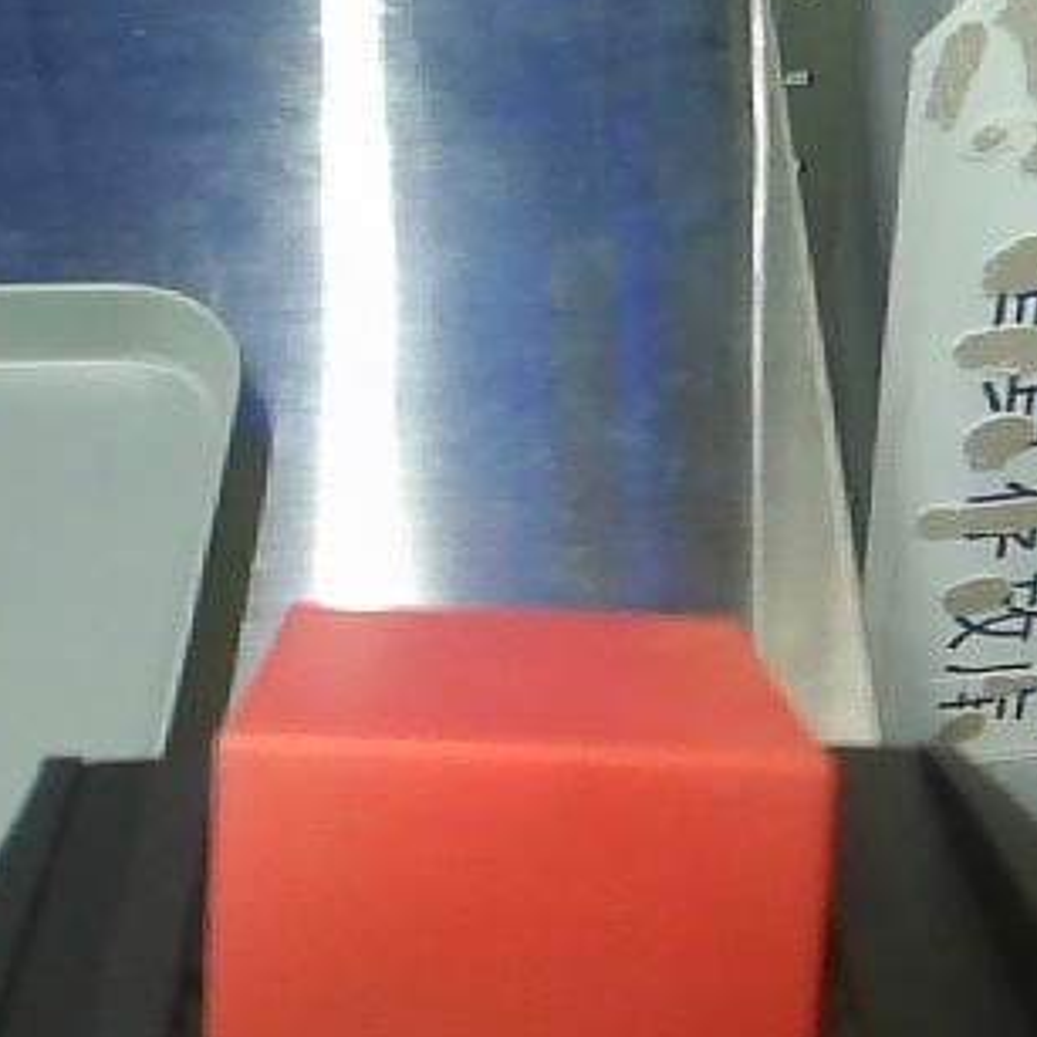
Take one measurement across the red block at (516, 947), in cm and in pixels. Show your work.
Physical span ~ 3.2 cm
Opposite edges: (211, 943), (819, 951)
Apparent span = sqrt((819 - 211)**2 + (951 - 943)**2) = 608 px
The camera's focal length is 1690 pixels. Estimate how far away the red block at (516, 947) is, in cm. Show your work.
Depth = focal length * physical span / apparent span = 1690 * 3.2 / 608 = 8.9 cm
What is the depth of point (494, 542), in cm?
34.7
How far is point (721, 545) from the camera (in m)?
0.341
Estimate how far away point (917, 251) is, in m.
0.867
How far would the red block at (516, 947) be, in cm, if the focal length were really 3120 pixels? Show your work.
Depth = focal length * physical span / apparent span = 3120 * 3.2 / 608 = 16.4 cm
